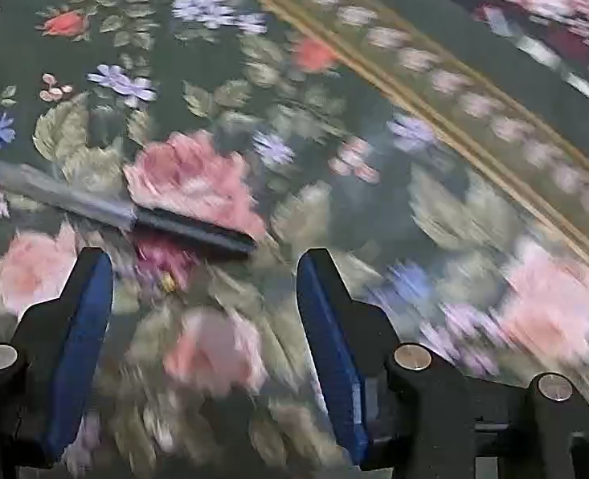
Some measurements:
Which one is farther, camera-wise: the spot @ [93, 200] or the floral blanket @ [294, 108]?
The floral blanket.
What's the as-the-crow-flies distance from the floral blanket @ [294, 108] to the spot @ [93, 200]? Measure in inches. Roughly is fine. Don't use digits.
Four inches.
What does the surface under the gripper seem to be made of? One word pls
Fabric
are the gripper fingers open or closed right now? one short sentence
The gripper fingers are open.
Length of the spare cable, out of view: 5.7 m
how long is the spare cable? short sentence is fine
The spare cable is 5.7 m long.
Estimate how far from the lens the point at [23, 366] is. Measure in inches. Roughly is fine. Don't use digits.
Three inches.
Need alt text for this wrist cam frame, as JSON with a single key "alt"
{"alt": "Two dark gripper fingers above a floral surface, with a slim grey and black object lying to the upper left"}
